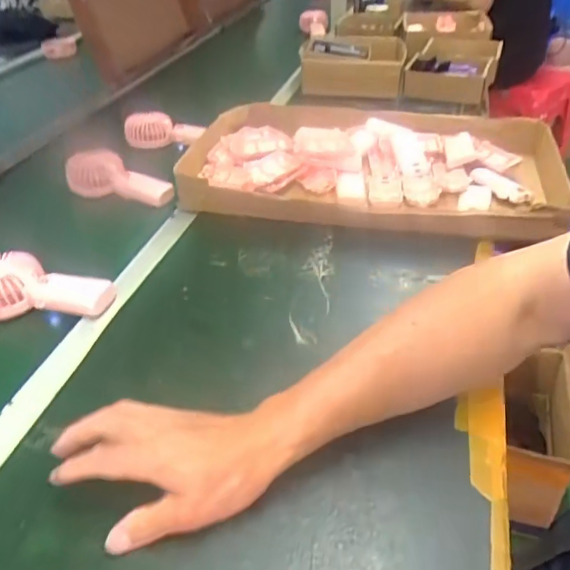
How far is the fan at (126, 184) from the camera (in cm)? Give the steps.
Edges: (65, 170), (172, 185)
Actual span: about 16.8 cm
Span in pixels = sqrt((172 - 65)^2 + (185 - 170)^2) = 108 px
Focal length: about 520 px
Distance = focal length * actual span / span in pixels = 520 * 16.8 / 108 = 80.9 cm
